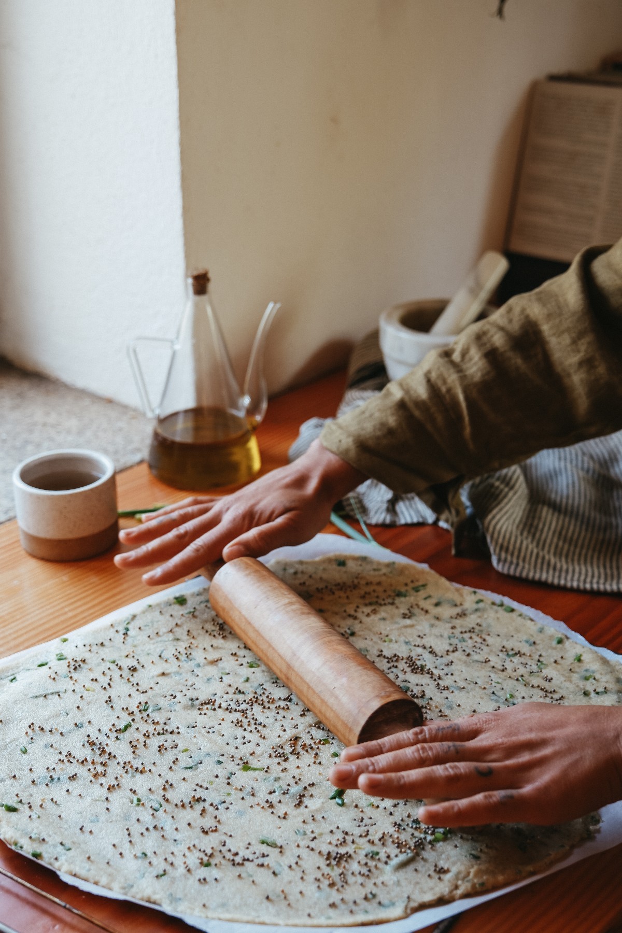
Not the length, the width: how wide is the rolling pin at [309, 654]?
Approx. 0.2ft
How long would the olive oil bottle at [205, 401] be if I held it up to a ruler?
Approx. 0.7ft
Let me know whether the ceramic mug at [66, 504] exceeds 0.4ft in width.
No
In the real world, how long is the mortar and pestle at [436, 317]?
Approx. 0.6ft
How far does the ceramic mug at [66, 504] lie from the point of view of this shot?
Approx. 3.7ft
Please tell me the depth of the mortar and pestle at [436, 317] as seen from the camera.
Approx. 5.0ft
